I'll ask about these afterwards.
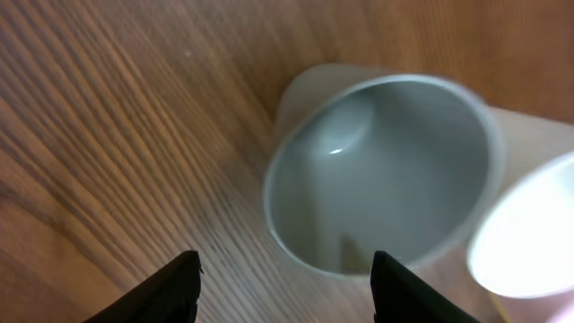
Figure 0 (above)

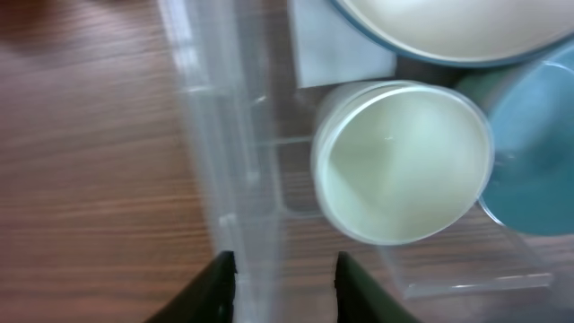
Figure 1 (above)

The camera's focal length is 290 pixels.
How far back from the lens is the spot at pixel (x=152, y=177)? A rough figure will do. 26 centimeters.
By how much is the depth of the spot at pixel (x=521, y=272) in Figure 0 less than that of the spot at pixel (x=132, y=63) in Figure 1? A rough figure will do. 10 centimeters.
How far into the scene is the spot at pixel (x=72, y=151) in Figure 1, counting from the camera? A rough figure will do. 25 centimeters.
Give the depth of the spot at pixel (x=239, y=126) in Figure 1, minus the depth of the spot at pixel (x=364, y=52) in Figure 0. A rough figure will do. 8 centimeters.
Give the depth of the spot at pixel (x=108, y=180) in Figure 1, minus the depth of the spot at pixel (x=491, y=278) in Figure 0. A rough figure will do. 14 centimeters.
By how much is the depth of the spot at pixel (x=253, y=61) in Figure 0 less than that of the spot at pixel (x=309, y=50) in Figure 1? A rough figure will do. 6 centimeters.
